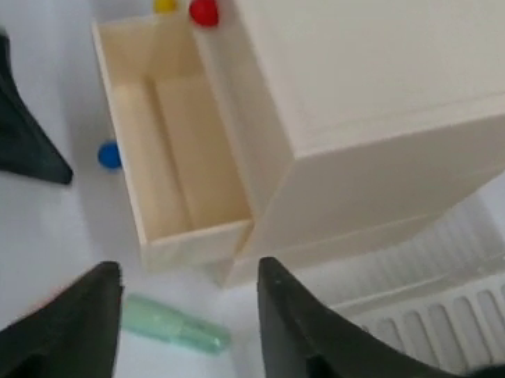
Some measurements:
Q: to avoid bumping into the yellow knob at (164,2), should the gripper go left or right?
A: left
B: right
A: B: right
Q: Measured perpendicular to the gripper's pointing axis, is the red knob at (203,6) at most 1.7 centimetres away?
A: No
B: Yes
A: A: No
